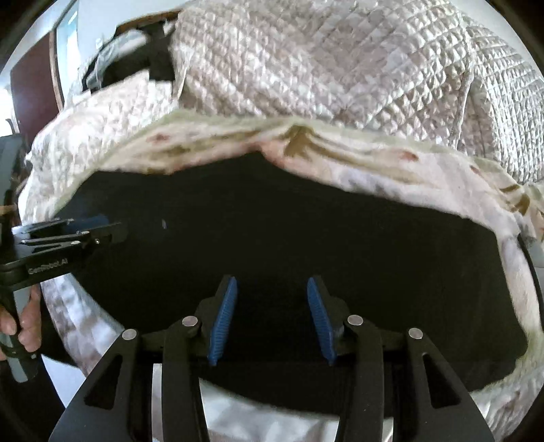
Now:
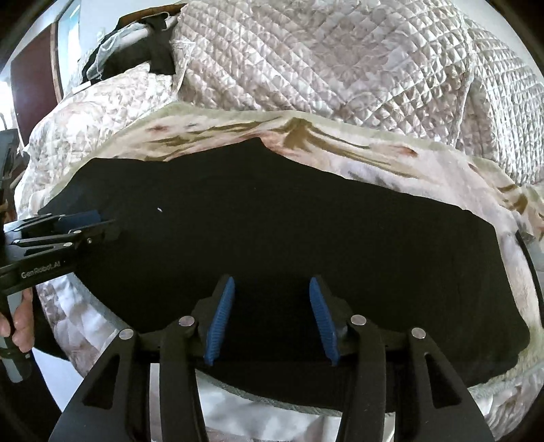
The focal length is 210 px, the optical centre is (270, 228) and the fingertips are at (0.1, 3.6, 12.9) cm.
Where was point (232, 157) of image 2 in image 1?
[232, 166]
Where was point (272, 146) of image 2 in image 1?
[272, 157]
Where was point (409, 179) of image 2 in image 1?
[410, 185]
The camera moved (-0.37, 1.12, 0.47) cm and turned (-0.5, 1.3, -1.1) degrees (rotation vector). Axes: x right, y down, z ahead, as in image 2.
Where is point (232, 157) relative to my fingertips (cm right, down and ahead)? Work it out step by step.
Same point in image 1: (232, 166)
Lens distortion: too large to triangulate
Depth ≈ 22.8 cm
Right of the camera ≈ -4.4 cm
Down from the camera ≈ -8.1 cm
Offset = (right, down, depth) − fingertips = (-4.4, -8.1, 22.8) − (0.1, 3.6, 12.9) = (-4.5, -11.7, 9.9) cm
Between the fingers? no
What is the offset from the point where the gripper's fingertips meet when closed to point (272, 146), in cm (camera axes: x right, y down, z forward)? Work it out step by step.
Same point in image 1: (272, 157)
Lens distortion: small
Without the rotation = (272, 157) rotated by (0.5, -1.3, 1.1) degrees = (269, 155)
Disparity in y = 155 − 146 = 9 px, too small to triangulate
Depth ≈ 28.7 cm
Right of the camera ≈ 0.3 cm
Down from the camera ≈ -11.7 cm
Offset = (right, down, depth) − fingertips = (0.3, -11.7, 28.7) − (0.1, 3.6, 12.9) = (0.2, -15.3, 15.8) cm
Between the fingers? no
